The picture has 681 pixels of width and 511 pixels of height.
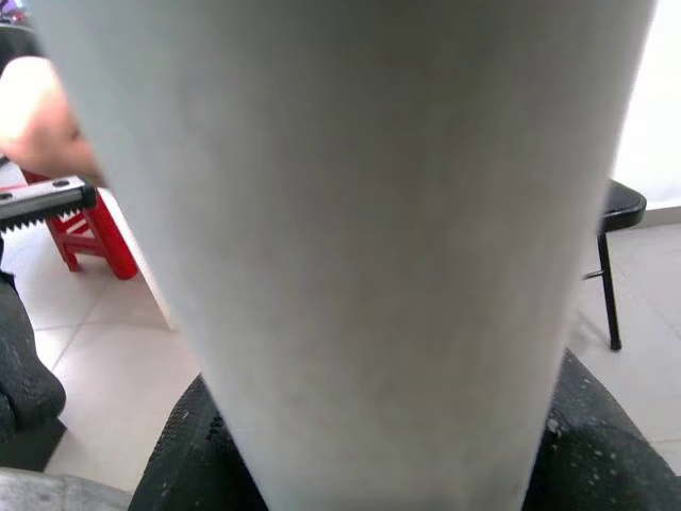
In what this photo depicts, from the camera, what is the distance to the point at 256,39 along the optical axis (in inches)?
1.70

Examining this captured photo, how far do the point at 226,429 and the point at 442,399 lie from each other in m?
0.032

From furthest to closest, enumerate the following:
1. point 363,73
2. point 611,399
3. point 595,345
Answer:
point 595,345
point 611,399
point 363,73

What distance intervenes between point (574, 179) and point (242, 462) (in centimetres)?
5.9

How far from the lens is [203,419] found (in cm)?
6.4

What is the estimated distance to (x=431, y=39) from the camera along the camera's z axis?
0.042 metres

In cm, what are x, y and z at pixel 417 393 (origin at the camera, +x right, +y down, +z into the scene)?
(1.0, 1.9, 5.7)

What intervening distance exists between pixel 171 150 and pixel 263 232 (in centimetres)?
1.4

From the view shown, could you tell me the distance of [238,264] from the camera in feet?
0.166

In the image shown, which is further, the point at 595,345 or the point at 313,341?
the point at 595,345

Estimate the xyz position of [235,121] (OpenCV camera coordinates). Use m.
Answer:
(-0.011, -0.013, 0.044)

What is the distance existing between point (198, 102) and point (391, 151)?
21mm

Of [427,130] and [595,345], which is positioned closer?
[427,130]

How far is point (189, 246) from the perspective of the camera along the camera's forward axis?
0.175 feet

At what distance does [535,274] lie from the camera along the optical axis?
52mm

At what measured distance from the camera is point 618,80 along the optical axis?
47 mm

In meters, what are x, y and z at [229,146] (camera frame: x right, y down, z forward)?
(-0.012, -0.011, 0.045)

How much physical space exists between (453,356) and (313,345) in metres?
0.018

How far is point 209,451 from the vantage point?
0.061 m

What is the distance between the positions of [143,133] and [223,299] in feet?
0.071

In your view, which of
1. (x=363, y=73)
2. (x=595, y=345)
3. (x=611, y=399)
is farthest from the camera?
(x=595, y=345)

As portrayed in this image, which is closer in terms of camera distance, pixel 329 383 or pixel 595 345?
pixel 329 383

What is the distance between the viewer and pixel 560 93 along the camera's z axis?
0.045 meters
